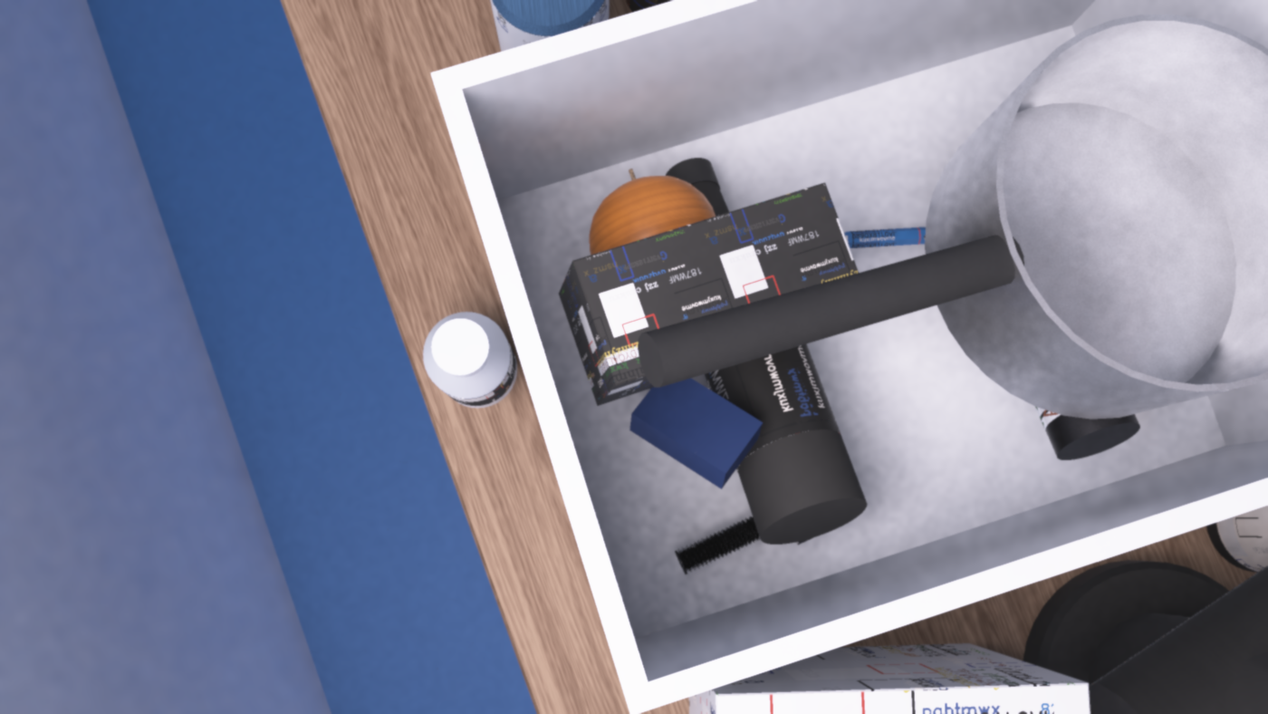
What depth would a depth sensor at the camera report for the box near (696, 278)? Tell me briefly. The box near (696, 278) sits 64.7 centimetres from the camera.
Work out how far the block near (696, 429) is from the camera's viewpoint. Use a full sentence. The distance from the camera to the block near (696, 429) comes out to 70.1 centimetres.
Is it more than 40 centimetres from the camera to the surface at (802, 494)? (Y/N) Y
Determine whether the surface at (822, 543) is positioned farther from the camera than the pot near (1092, 227). (Y/N) Y
Tell me if the surface at (359, 451) is farther away than the bottle near (470, 360). (Y/N) Y
If I'm looking through this camera, how far away is the surface at (612, 674)? Use a full sentence. In this image, the depth of the surface at (612, 674) is roughly 80.3 centimetres.
How far away does the surface at (913, 491) sit from the point where this was shot? Use a full sentence. The camera is separated from the surface at (913, 491) by 81.7 centimetres.
